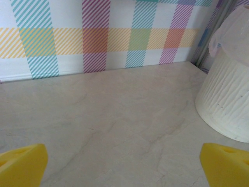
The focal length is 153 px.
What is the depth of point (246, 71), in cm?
33.3
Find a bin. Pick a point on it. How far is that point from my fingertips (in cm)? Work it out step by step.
Where the fingertips would meet: pixel (123, 152), depth ≈ 9.3 cm
Bin: pixel (229, 98), depth ≈ 38.3 cm
Ahead = object depth - fingertip depth = 38.3 - 9.3 = 29.0 cm
Right of the fingertips ≈ 27.1 cm
Down from the fingertips ≈ -2.5 cm
Straight-line distance = √(ahead² + right² + down²) = √(29.0² + 27.1² + (-2.5)²) = 39.8 cm
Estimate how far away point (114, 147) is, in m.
0.364
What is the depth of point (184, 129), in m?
0.437
